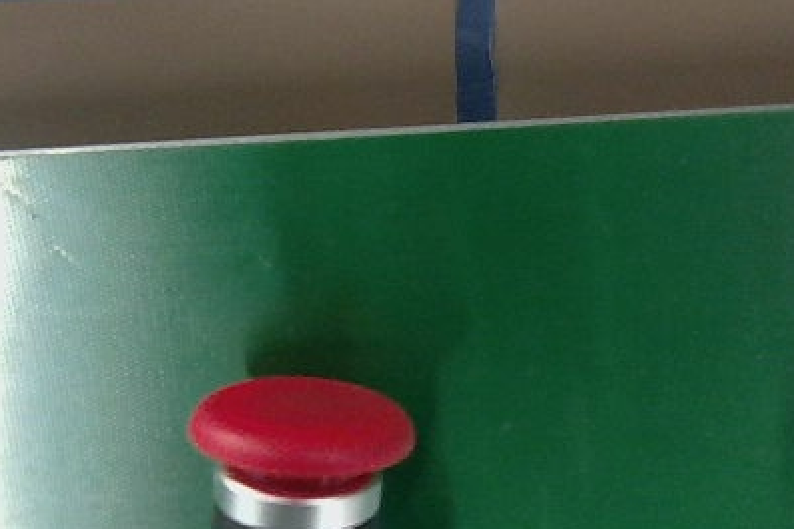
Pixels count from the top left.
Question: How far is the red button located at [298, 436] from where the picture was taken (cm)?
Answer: 15

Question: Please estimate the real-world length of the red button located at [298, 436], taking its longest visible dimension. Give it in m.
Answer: 0.04

